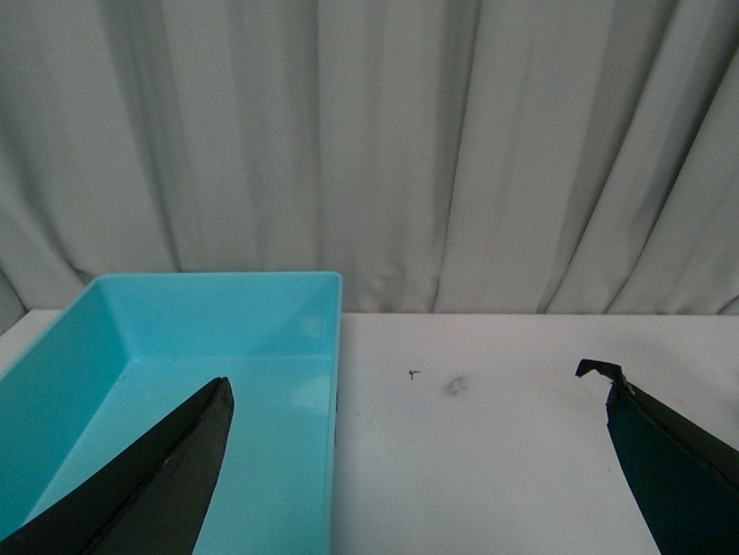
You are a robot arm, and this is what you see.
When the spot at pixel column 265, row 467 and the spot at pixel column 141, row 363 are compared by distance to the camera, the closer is the spot at pixel column 265, row 467.
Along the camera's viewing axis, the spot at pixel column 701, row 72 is 41.5 centimetres out.
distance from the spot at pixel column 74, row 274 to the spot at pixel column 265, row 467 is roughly 34.1 centimetres
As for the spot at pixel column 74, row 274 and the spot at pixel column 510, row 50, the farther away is the spot at pixel column 74, row 274.
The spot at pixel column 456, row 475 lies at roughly 38.1 centimetres from the camera.
